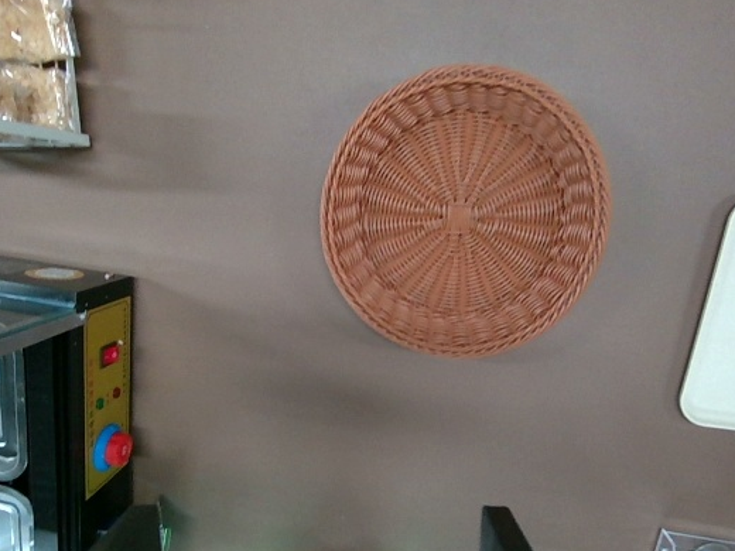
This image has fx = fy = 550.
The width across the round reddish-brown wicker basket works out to 28.7 centimeters.
